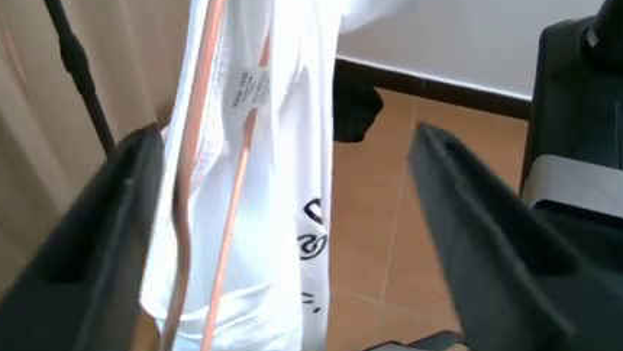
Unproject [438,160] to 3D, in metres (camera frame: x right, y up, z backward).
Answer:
(0.042, 0.005, -0.166)

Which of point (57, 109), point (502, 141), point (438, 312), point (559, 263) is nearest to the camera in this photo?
point (559, 263)

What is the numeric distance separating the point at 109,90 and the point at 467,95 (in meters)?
1.230

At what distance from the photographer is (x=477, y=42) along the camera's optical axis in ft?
5.287

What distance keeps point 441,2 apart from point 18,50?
123.0 centimetres

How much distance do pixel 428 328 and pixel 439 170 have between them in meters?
1.204

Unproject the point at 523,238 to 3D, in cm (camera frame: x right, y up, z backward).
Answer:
(5.7, -1.7, -13.6)

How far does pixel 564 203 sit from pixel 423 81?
142.8 centimetres

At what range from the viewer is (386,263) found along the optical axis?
1.381 m

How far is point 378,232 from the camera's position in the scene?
1.440m

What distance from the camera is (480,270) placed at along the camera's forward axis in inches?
5.32

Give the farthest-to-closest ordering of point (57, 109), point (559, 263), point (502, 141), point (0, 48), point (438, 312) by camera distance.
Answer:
point (502, 141)
point (438, 312)
point (57, 109)
point (0, 48)
point (559, 263)

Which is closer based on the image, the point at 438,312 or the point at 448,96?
the point at 438,312

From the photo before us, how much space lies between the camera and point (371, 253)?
1397 millimetres

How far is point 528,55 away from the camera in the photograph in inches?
62.60

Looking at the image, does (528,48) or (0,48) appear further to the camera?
(528,48)

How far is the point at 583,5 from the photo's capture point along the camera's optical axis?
142.6cm

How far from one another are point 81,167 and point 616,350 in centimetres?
117.3

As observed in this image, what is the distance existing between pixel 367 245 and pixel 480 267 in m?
1.291

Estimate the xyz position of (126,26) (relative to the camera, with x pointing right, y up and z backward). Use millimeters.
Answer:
(-453, 366, -1110)

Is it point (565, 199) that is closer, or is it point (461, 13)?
point (565, 199)

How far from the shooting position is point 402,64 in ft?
5.743

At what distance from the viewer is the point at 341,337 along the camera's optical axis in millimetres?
1243
